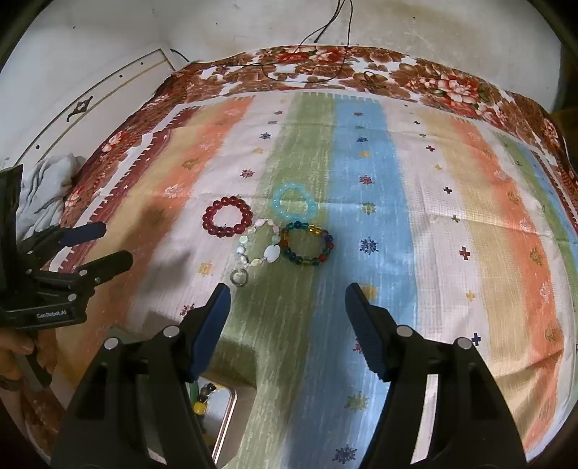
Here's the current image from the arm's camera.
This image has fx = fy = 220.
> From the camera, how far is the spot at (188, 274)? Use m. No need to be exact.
0.26 metres
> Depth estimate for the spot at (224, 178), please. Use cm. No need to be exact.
35 centimetres
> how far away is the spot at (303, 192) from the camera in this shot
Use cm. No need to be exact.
32 centimetres
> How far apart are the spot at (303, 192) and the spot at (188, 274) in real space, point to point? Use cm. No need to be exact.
19 centimetres
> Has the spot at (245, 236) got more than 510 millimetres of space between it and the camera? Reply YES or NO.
NO
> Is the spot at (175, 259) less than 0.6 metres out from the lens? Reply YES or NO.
YES
